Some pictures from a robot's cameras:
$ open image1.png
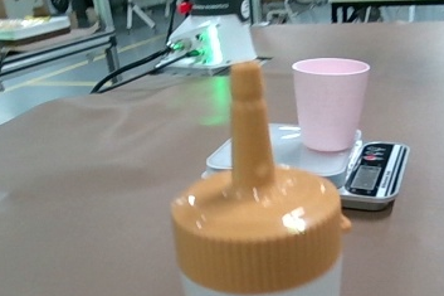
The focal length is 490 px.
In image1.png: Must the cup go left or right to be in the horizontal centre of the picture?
left

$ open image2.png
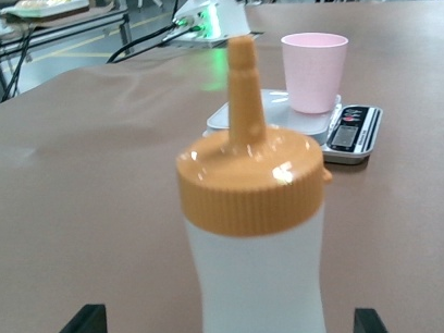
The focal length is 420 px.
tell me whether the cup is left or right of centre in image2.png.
right

